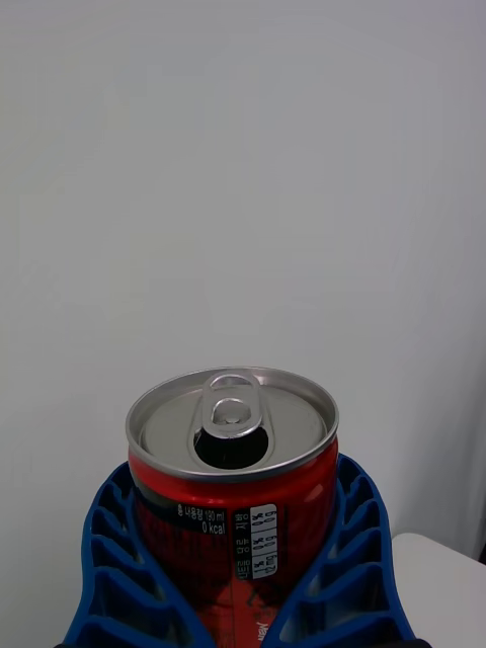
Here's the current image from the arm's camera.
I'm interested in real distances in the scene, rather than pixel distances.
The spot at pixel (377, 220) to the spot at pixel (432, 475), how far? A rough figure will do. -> My estimate is 45cm.
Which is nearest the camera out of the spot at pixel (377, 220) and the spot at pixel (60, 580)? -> Pretty sure it's the spot at pixel (60, 580).
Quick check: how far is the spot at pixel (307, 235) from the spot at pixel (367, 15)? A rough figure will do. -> My estimate is 19cm.
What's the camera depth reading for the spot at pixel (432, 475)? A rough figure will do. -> Maybe 63cm.
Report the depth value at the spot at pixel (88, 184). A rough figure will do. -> Roughly 19cm.
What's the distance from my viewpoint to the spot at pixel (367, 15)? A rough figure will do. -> Around 32cm.
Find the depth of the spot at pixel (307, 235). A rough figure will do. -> 32cm from the camera.
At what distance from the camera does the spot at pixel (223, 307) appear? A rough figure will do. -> 26cm.
